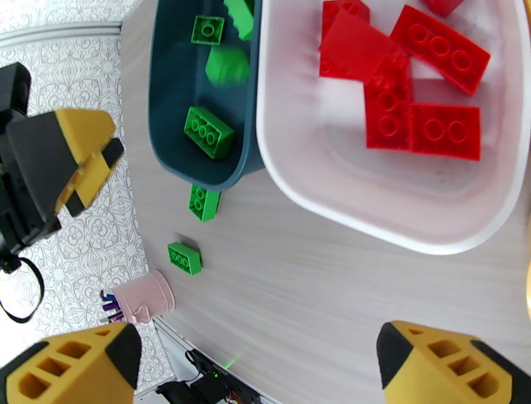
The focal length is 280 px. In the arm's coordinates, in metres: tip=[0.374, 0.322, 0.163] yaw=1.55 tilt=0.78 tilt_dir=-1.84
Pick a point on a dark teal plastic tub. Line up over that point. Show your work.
Dark teal plastic tub: pixel (179, 84)
Going straight down, the gripper lands at: (400, 227)
Gap right in the image ≈ -0.241 m
Gap up in the image ≈ 0.119 m
Image right, in the arm's axes = (cos(yaw), sin(yaw)) = (cos(1.55), sin(1.55)) = (0.021, 1.000)
Image up, in the arm's axes = (-sin(yaw), cos(yaw)) = (-1.000, 0.021)
Move = gap right × image right + gap up × image up = -0.241 × (0.021, 1.000) + 0.119 × (-1.000, 0.021) = (-0.124, -0.239) m
New position = tip + move = (0.374, 0.322) + (-0.124, -0.239) = (0.250, 0.083) m
Distance to move = √((-0.124)² + (-0.239)²) = 0.269 m
Lined up to begin with (within 0.02 m)? 0.269 ≥ 0.02, so no
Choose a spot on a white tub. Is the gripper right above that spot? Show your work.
White tub: pixel (425, 204)
Going straight down, the gripper lands at: (400, 227)
Gap right in the image ≈ 0.018 m
Gap up in the image ≈ 0.025 m
Image right, in the arm's axes = (cos(yaw), sin(yaw)) = (cos(1.55), sin(1.55)) = (0.021, 1.000)
Image up, in the arm's axes = (-sin(yaw), cos(yaw)) = (-1.000, 0.021)
Move = gap right × image right + gap up × image up = 0.018 × (0.021, 1.000) + 0.025 × (-1.000, 0.021) = (-0.025, 0.019) m
New position = tip + move = (0.374, 0.322) + (-0.025, 0.019) = (0.349, 0.341) m
Distance to move = √((-0.025)² + 0.019²) = 0.031 m
Lined up (within 0.02 m)? 0.031 ≥ 0.02, so no
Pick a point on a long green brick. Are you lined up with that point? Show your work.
Long green brick: pixel (185, 257)
Going straight down, the gripper lands at: (400, 227)
Gap right in the image ≈ -0.281 m
Gap up in the image ≈ -0.117 m
Image right, in the arm's axes = (cos(yaw), sin(yaw)) = (cos(1.55), sin(1.55)) = (0.021, 1.000)
Image up, in the arm's axes = (-sin(yaw), cos(yaw)) = (-1.000, 0.021)
Move = gap right × image right + gap up × image up = -0.281 × (0.021, 1.000) + (-0.117) × (-1.000, 0.021) = (0.111, -0.283) m
New position = tip + move = (0.374, 0.322) + (0.111, -0.283) = (0.485, 0.039) m
Distance to move = √(0.111² + (-0.283)²) = 0.304 m
Lined up (within 0.02 m)? 0.304 ≥ 0.02, so no
